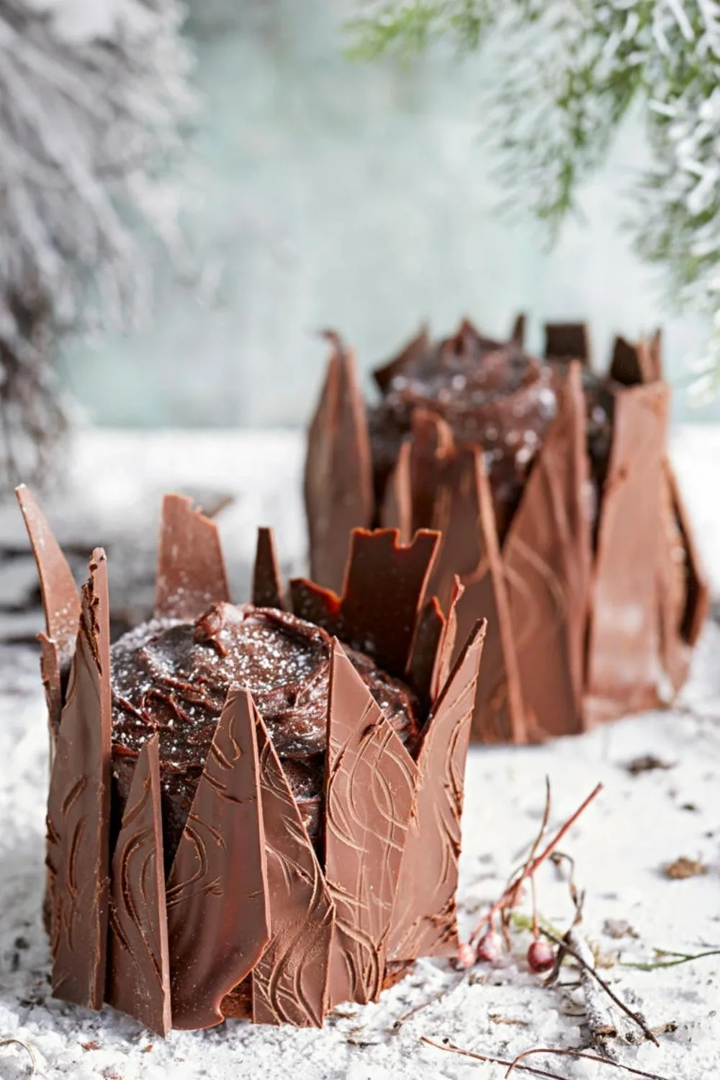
Would the chocolate cake located at 250,781 go between two walls 40 mm apart?
No

What length does the chocolate shard located at 82,807 have in millimetres? Leave out the unit.
88

What's the camera's distance to the chocolate shard located at 82,807 in millimetres? Leave out the unit.
354

